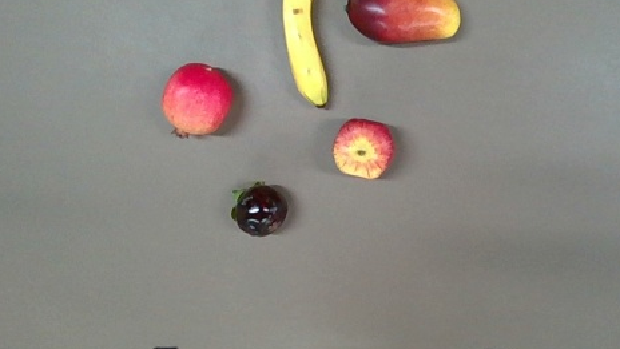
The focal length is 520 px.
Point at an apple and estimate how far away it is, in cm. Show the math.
Location: (362, 149)
Edges: (333, 144), (394, 153)
Size in pixels = √((394 − 333)² + (153 − 144)²) = 62 px
Real size ≈ 6.7 cm
Depth = focal length × real size / size in pixels = 520 × 6.7 / 62 = 56.2 cm
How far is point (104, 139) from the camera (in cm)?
63.6
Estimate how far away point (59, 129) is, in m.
0.64
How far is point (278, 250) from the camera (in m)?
0.65
